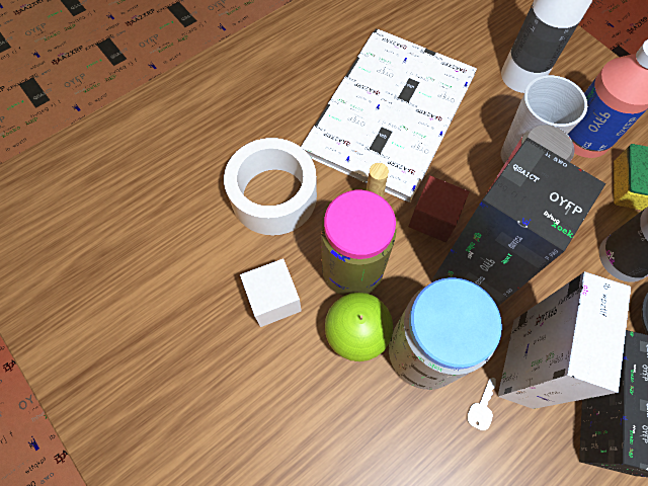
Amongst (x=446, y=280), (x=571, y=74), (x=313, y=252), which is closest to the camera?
(x=446, y=280)

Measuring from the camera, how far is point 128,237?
0.596 m

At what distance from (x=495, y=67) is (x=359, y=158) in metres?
0.255

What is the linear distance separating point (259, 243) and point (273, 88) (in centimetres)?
22.9

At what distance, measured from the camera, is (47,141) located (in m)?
0.647

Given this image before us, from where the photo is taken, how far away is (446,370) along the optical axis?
1.363 ft

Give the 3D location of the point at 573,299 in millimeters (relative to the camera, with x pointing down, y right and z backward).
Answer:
(47, 208, -407)

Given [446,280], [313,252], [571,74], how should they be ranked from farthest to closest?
[571,74] → [313,252] → [446,280]

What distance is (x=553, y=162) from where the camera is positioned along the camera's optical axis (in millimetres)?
396

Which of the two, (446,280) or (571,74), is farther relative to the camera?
(571,74)

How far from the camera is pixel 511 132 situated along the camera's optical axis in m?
0.589

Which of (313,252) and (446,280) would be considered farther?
(313,252)

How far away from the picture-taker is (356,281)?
50.9 centimetres

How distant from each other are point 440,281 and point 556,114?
300 millimetres

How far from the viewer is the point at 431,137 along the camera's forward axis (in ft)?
2.077

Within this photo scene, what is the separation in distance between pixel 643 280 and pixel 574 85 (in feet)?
0.796

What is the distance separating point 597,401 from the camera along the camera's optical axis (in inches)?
19.26

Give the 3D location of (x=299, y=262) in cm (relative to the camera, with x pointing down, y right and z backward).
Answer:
(2.3, -2.9, -58.3)

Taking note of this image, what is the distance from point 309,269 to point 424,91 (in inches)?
11.43

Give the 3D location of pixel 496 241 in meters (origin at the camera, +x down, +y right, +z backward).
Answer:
(-0.001, 0.146, -0.417)

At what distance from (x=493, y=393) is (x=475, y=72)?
0.427 m

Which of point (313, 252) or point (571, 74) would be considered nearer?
point (313, 252)

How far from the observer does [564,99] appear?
1.848 ft
